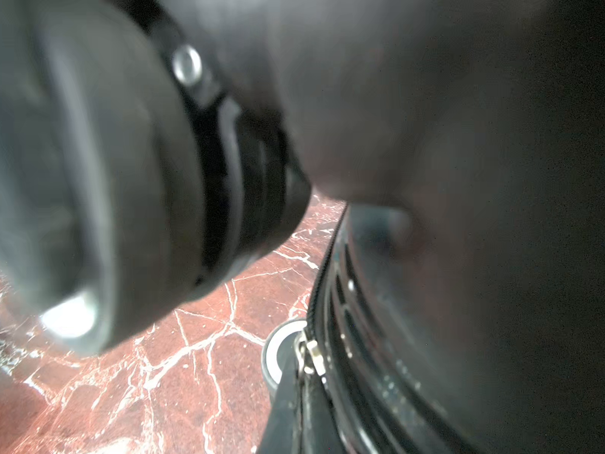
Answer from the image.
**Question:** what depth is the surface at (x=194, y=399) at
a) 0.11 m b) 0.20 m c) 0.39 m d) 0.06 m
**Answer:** b

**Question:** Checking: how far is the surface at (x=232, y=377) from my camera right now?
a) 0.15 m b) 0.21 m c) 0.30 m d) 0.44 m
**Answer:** b

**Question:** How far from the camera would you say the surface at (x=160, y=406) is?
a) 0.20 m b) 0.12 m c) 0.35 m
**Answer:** a

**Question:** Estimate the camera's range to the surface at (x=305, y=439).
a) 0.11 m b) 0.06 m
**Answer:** b

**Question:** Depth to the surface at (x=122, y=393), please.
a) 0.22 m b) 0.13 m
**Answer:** a

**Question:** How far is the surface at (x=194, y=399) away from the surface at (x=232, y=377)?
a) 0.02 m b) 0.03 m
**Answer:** b

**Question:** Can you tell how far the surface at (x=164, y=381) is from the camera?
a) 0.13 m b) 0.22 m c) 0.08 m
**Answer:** b

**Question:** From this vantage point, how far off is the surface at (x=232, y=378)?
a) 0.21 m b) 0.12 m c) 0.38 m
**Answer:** a

